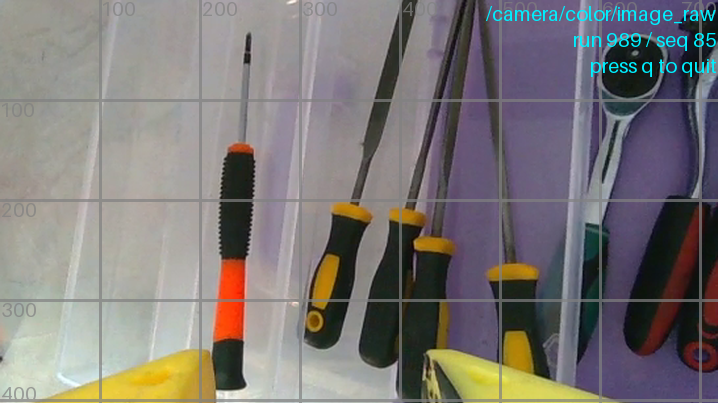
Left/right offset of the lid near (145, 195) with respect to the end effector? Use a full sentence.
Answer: To be in line with the lid near (145, 195), the fingertips should slide 0.13 m left.
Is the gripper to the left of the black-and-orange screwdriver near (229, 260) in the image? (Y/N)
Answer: N
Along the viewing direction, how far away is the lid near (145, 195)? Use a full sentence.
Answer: The lid near (145, 195) appears at a camera distance of 0.41 m.
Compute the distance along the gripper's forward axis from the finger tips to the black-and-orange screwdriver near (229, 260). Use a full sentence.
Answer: Along where the gripper points, the separation between its tips and the black-and-orange screwdriver near (229, 260) is 0.10 m.
